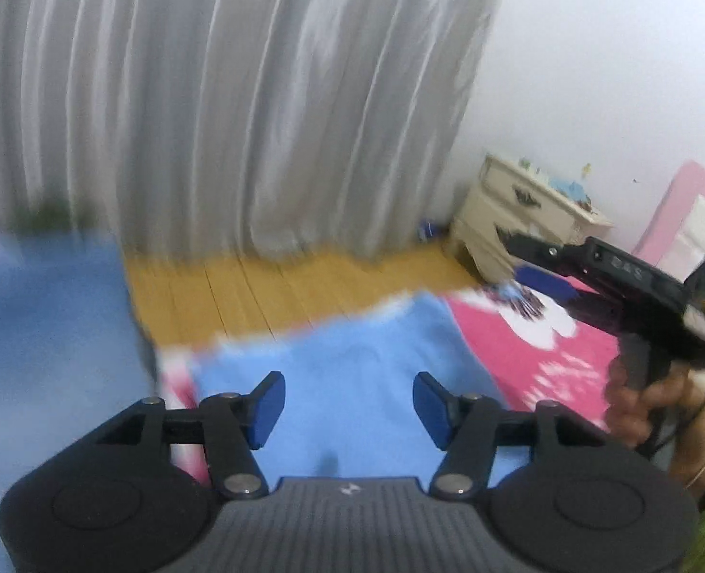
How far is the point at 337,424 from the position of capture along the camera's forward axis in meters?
0.260

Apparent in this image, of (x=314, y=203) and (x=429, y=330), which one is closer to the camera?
(x=429, y=330)

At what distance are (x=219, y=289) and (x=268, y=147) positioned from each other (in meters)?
0.488

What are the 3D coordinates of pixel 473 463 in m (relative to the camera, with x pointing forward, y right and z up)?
(0.065, 0.025, -0.036)

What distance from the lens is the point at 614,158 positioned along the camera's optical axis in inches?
44.50

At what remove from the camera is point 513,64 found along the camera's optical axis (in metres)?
1.313

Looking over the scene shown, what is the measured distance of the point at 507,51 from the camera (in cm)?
129.2

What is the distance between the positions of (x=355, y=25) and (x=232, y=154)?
59.1 cm

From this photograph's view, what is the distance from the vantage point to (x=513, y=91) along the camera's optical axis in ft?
4.519

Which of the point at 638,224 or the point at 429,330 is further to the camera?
the point at 638,224

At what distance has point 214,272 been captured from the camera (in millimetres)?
1177

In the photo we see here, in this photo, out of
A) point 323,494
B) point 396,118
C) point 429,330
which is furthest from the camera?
point 396,118

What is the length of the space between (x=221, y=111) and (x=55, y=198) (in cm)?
59.7

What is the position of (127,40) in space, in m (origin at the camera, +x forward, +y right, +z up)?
(0.666, -0.623, 0.687)

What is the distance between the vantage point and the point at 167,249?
1.091m

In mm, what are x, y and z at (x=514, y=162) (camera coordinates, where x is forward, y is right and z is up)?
(1406, 716, 552)

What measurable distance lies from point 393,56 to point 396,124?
0.260m

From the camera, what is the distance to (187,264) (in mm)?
1152

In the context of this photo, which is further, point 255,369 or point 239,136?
point 239,136

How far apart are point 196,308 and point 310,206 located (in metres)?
0.549

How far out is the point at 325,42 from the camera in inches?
37.15

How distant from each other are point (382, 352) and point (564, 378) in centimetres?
30.2

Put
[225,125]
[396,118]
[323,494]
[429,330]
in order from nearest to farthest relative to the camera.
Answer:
[323,494], [429,330], [225,125], [396,118]
